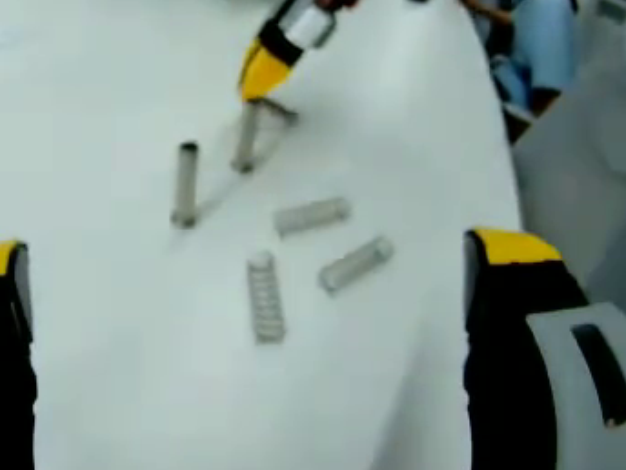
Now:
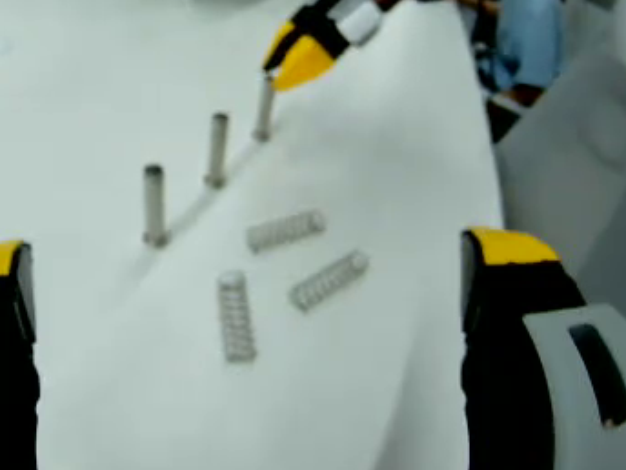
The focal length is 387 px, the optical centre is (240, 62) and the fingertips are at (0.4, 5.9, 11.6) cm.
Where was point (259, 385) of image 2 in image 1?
[286, 366]
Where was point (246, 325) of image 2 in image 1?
[276, 305]
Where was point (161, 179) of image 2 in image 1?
[195, 157]
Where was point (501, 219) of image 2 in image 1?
[518, 216]
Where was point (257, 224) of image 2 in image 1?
[284, 209]
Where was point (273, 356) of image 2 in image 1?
[301, 337]
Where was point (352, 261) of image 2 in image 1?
[377, 247]
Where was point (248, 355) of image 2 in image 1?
[277, 335]
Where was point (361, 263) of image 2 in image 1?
[386, 249]
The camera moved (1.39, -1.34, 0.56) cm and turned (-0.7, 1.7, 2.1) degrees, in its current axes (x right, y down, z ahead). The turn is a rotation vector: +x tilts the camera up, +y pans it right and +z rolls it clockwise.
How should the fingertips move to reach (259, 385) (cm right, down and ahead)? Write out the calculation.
In image 1: (286, 366)
Lens distortion: too large to triangulate
Depth ≈ 13.7 cm
Right of the camera ≈ 0.9 cm
Down from the camera ≈ 15.4 cm
Offset = (right, down, depth) - fingertips = (0.9, 15.4, 13.7) - (0.4, 5.9, 11.6) = (0.5, 9.5, 2.1) cm
Between the fingers? no
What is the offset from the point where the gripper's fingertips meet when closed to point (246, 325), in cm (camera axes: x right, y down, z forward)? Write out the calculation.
In image 1: (276, 305)
Lens distortion: too large to triangulate
Depth ≈ 16.9 cm
Right of the camera ≈ 0.3 cm
Down from the camera ≈ 13.7 cm
Offset = (right, down, depth) - fingertips = (0.3, 13.7, 16.9) - (0.4, 5.9, 11.6) = (-0.1, 7.8, 5.3) cm
Between the fingers? no
